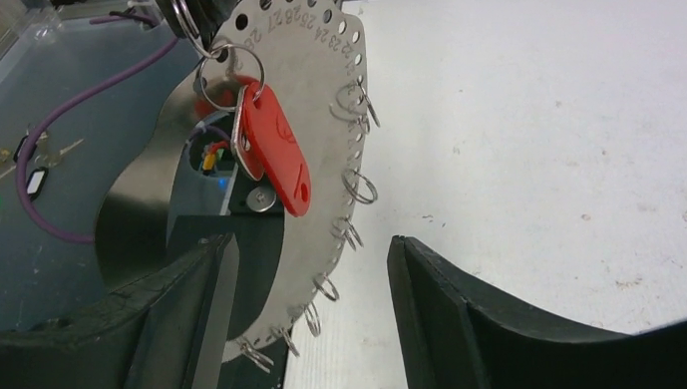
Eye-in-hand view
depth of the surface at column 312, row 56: 12.8 cm
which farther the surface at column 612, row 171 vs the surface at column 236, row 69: The surface at column 612, row 171
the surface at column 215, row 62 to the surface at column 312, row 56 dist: 3.3 cm
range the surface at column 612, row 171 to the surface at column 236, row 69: 39.2 cm
